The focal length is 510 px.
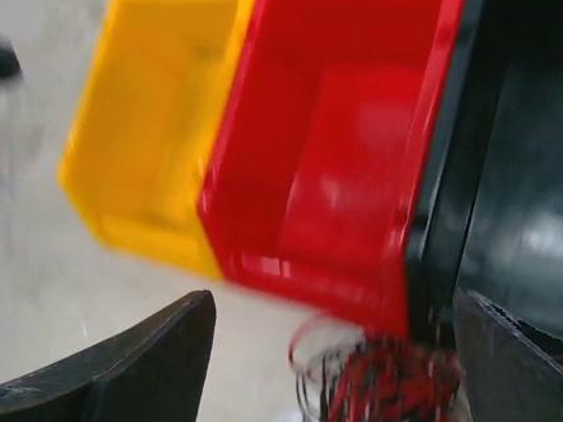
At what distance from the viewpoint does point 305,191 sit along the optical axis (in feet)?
1.150

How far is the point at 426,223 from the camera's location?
0.225 metres

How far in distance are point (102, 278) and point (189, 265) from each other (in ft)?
0.450

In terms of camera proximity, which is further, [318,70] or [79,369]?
[318,70]

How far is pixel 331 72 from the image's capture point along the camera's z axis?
0.342m

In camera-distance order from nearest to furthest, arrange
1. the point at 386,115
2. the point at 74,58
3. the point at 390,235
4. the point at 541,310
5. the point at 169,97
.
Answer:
the point at 390,235, the point at 541,310, the point at 386,115, the point at 169,97, the point at 74,58

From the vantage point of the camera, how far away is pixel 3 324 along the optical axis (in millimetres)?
481

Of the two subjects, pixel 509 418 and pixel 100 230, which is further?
pixel 100 230

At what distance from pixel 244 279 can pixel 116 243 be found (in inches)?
4.59

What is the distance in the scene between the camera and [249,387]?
0.339 meters

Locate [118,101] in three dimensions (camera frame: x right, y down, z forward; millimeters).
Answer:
(-113, -76, 374)

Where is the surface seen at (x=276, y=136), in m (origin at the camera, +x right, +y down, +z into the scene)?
(-0.002, -0.047, 0.330)

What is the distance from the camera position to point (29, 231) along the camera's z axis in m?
0.493

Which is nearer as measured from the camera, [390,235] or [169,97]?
[390,235]

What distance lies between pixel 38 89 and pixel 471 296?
52.0 cm

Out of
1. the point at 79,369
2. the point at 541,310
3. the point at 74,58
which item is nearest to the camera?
the point at 79,369

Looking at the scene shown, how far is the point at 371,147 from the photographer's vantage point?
333mm

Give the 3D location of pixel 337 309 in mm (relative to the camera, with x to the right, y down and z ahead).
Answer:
(32, 56, 284)

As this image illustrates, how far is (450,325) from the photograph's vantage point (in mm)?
244

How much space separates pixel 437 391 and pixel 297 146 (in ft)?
0.600

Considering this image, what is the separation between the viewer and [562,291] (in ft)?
0.839

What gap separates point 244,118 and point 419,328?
15.4cm

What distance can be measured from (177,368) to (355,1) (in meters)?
0.232
